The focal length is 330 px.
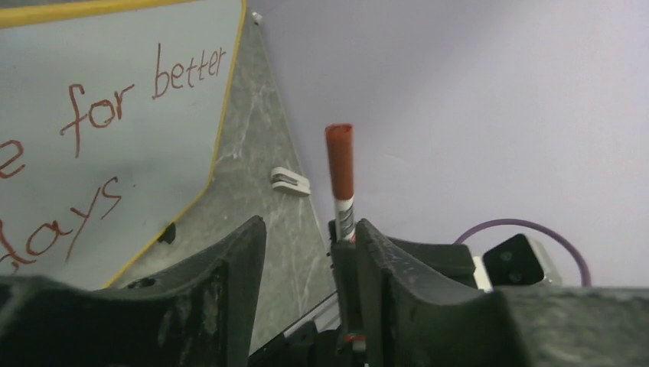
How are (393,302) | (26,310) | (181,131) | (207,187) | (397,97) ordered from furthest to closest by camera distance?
(397,97) > (207,187) > (181,131) > (393,302) > (26,310)

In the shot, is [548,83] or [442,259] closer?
[442,259]

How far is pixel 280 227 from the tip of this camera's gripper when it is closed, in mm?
506

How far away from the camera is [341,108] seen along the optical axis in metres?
0.763

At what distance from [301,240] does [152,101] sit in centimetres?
46.9

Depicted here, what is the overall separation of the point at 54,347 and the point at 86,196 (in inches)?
10.16

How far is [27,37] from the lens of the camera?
0.156 metres

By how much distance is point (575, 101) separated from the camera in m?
0.549

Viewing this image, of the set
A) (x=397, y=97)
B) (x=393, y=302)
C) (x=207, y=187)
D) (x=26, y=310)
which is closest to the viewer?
(x=26, y=310)

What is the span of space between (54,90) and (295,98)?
2.188 ft

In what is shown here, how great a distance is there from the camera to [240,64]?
2.307 feet

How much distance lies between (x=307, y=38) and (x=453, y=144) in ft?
1.405

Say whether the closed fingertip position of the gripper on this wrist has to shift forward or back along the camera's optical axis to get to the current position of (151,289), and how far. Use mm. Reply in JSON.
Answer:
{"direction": "back", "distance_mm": 80}

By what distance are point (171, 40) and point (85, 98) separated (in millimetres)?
82

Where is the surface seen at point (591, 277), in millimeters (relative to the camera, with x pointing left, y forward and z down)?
(-454, 553, 157)

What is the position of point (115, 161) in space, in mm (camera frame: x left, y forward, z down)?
(165, 260, -19)

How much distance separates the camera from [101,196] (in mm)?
263

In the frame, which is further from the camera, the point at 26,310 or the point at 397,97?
the point at 397,97

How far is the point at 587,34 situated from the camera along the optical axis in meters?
0.535

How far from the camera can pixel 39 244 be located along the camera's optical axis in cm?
22.4

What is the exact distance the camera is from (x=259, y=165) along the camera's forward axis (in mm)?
651

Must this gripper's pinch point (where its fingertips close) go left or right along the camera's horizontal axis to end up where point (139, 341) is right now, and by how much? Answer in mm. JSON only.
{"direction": "left", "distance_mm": 24}

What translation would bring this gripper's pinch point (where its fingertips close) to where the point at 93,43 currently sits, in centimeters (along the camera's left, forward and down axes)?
(12.8, 4.1, -10.0)

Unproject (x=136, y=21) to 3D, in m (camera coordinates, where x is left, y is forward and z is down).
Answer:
(0.121, 0.212, -0.106)

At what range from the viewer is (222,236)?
0.519 meters

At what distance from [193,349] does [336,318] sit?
678 millimetres

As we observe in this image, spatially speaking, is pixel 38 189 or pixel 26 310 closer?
pixel 26 310
